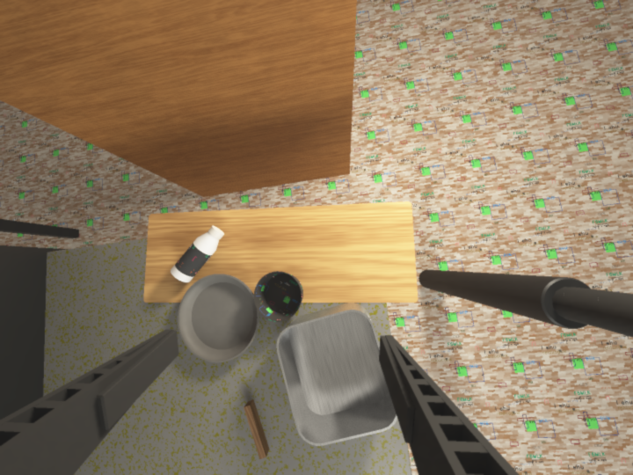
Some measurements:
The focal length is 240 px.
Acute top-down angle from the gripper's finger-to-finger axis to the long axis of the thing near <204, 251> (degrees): 51
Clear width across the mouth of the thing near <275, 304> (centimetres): 9.3
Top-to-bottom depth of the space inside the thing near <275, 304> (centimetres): 4.4
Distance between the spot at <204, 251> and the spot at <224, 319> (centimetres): 15.1
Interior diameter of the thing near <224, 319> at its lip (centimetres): 17.0
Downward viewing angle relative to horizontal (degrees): 81
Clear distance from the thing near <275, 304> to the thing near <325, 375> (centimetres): 0.9
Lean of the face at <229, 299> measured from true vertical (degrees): 90
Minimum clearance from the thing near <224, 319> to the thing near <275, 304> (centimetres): 0.7
